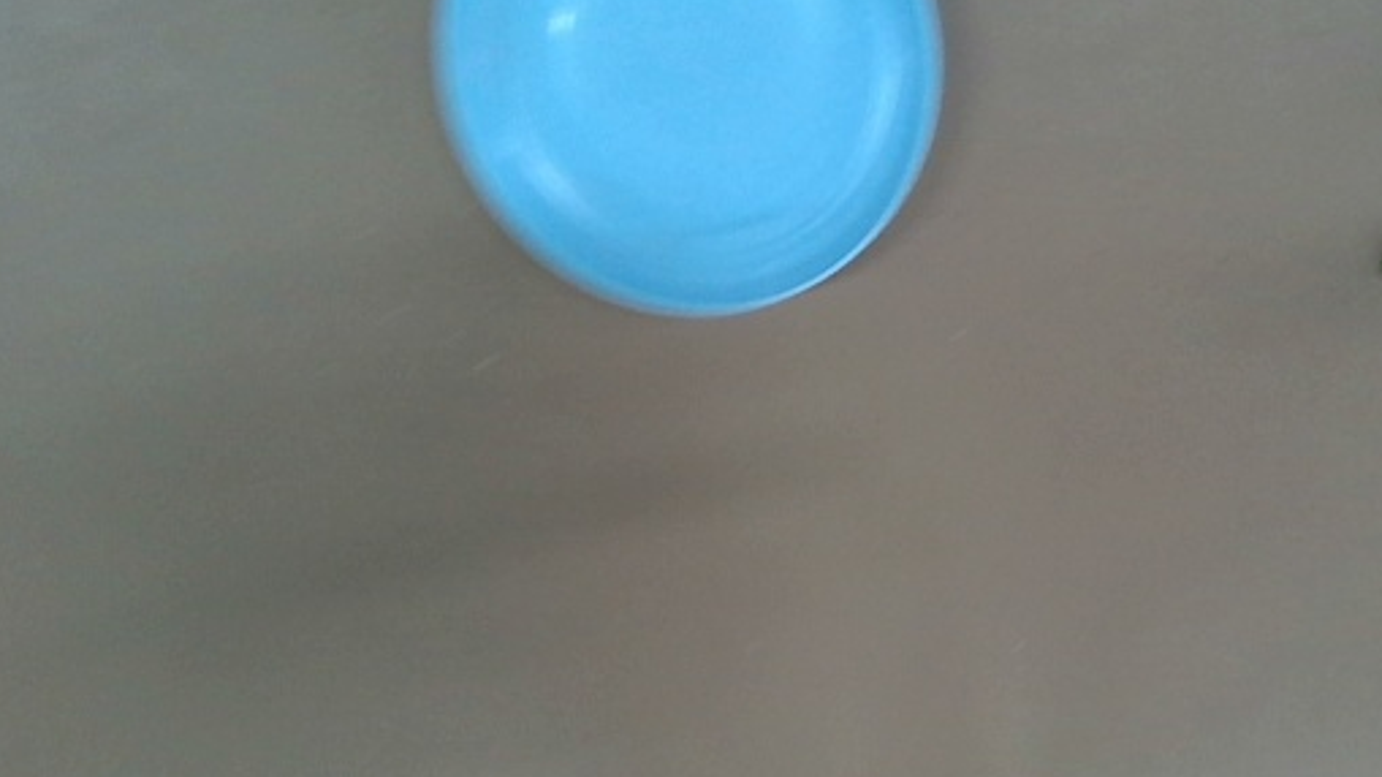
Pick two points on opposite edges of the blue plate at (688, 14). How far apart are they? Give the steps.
Physical size ≈ 20.0 cm
Edges: (438, 59), (940, 59)
Size in pixels = 940 − 438 = 502 px
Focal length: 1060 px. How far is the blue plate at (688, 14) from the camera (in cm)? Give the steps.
Depth = focal length × physical size / size in pixels = 1060 × 20.0 / 502 = 42.2 cm
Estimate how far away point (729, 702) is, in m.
0.579
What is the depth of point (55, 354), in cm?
48.0
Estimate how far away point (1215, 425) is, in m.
0.520
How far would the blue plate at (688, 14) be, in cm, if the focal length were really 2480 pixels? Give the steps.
Depth = focal length × physical size / size in pixels = 2480 × 20.0 / 502 = 98.8 cm
